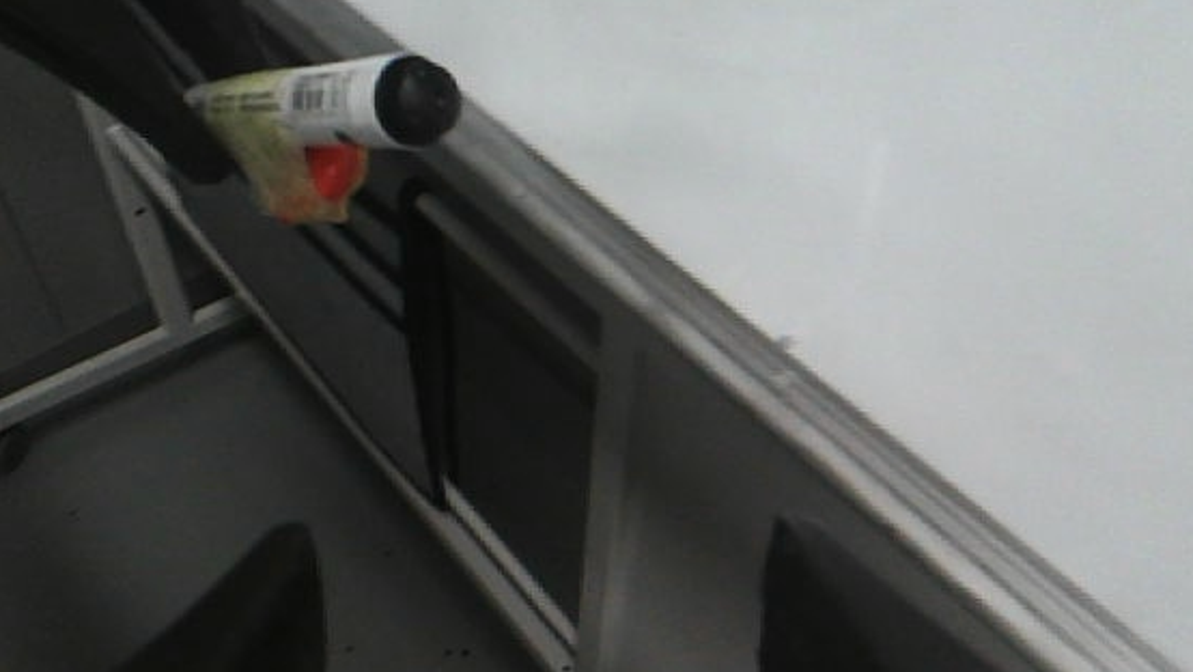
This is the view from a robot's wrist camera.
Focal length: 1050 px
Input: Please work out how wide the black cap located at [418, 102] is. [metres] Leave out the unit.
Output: 0.015
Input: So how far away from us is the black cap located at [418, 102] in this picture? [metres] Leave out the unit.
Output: 0.189
